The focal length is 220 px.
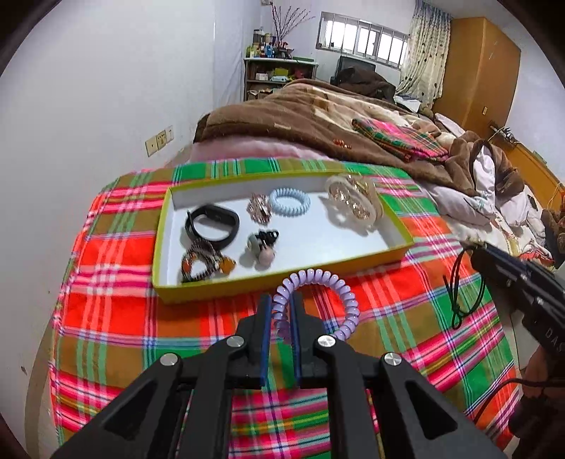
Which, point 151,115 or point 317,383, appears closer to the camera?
point 317,383

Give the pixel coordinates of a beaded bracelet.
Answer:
(201, 263)

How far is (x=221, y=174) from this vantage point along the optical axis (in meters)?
0.33

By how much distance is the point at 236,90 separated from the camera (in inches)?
67.72

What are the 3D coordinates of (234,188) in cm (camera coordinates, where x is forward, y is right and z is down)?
(28.0, -6.0, -7.3)

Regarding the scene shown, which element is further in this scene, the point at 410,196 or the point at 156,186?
the point at 410,196

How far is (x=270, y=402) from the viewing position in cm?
13.8

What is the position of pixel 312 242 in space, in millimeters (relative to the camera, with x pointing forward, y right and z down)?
(249, 38, -1)

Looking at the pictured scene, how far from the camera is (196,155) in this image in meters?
0.49

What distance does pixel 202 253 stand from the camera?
217mm

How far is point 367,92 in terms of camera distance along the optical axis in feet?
5.50

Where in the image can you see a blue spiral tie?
[290, 201]

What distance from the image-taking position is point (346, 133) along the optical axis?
0.60 m

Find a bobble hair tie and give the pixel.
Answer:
[263, 244]

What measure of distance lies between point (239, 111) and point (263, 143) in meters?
0.14

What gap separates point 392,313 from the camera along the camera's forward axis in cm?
19.6

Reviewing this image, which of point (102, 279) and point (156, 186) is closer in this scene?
point (102, 279)

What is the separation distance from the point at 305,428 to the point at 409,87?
289.2 cm

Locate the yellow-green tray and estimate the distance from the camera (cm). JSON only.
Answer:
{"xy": [259, 284], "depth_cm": 19.1}

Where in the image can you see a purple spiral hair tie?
[344, 293]

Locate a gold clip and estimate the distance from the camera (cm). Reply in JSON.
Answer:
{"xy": [260, 208], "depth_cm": 27.2}

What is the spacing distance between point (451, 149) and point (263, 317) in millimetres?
1049

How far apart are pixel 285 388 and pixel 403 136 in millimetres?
958
